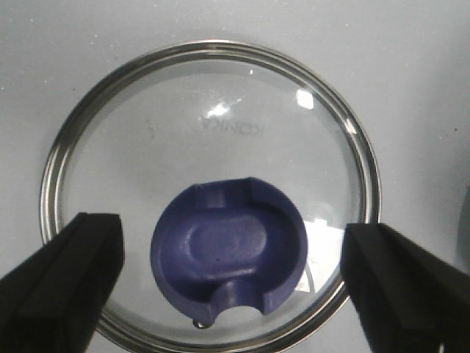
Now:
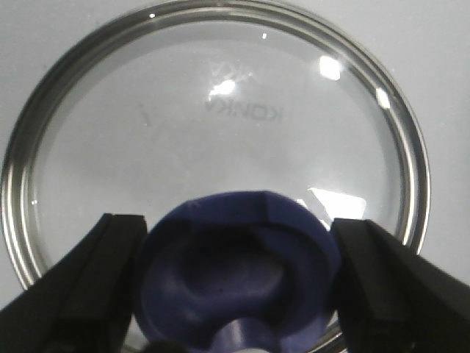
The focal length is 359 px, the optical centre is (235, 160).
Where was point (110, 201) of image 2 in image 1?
[124, 197]
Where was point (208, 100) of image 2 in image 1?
[205, 119]
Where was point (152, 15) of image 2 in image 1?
[163, 55]
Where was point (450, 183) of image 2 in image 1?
[397, 187]
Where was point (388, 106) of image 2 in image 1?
[345, 124]
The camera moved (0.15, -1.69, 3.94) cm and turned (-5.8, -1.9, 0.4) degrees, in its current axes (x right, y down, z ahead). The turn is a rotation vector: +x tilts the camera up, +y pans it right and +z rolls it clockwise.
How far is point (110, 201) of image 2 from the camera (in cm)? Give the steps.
In image 1: (124, 197)
Lens distortion: small
Without the rotation = (124, 197) rotated by (5.8, 1.9, -0.4) degrees = (138, 161)
Disparity in y = 161 - 201 = -40 px
Pixels from centre = 161 - 160 = 1 px
Depth = (focal length * move down - pixels from centre * move ahead) / disparity = (359 * (-1.69) - 1 * 3.94) / (-40) = (-606.71 - 3.94) / (-40) = -610.65 / (-40) = 15.3 cm
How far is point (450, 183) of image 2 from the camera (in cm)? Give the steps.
In image 1: (397, 187)
Lens distortion: small
Without the rotation = (397, 187) rotated by (5.8, 1.9, -0.4) degrees = (411, 150)
Disparity in x = 411 - 450 = -39 px
Pixels from centre = 411 - 235 = 176 px
Depth = (focal length * move right - pixels from centre * move ahead) / disparity = (359 * 0.15 - 176 * 3.94) / (-39) = (53.85 - 693.44) / (-39) = -639.59 / (-39) = 16.4 cm
